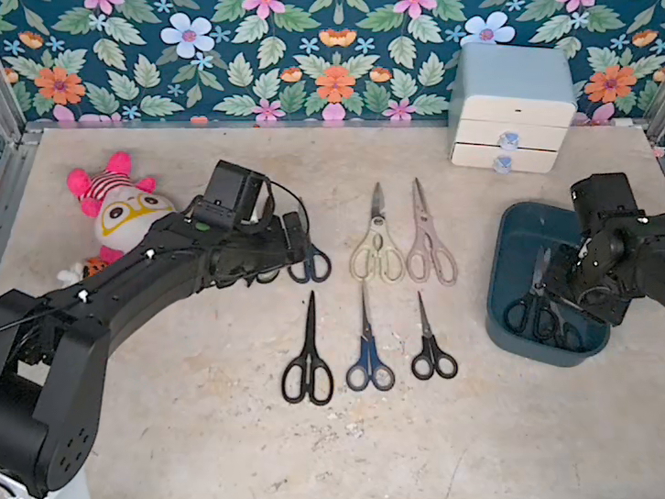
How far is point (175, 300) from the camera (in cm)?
64.5
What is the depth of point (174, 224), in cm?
69.8
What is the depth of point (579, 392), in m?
0.915
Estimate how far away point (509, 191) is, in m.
1.146
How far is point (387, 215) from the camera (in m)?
1.101
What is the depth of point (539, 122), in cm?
109.2
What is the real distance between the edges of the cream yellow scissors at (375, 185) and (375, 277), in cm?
16.8
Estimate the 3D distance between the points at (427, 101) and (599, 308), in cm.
53.5
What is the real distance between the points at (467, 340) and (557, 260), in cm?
19.6
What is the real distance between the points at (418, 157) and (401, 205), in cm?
11.8
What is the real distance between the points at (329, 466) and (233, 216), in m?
0.362
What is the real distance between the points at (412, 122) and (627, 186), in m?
0.554
